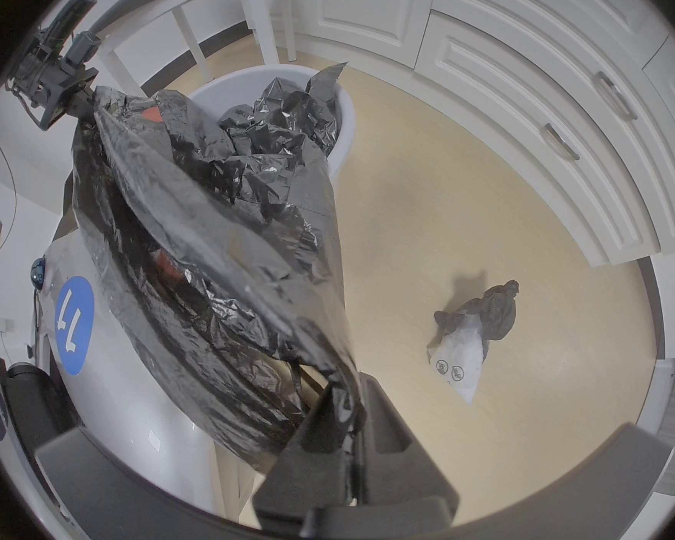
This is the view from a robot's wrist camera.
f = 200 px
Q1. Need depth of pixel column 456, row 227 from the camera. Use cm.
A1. approximately 36.4 centimetres

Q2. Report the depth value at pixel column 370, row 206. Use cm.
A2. approximately 37.8 centimetres

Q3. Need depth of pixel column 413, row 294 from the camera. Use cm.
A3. approximately 34.4 centimetres

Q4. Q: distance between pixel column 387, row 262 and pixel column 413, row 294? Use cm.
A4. approximately 7.5 centimetres

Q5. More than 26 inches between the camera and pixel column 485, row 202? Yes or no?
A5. no

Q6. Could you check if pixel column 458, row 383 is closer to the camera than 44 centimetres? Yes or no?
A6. yes

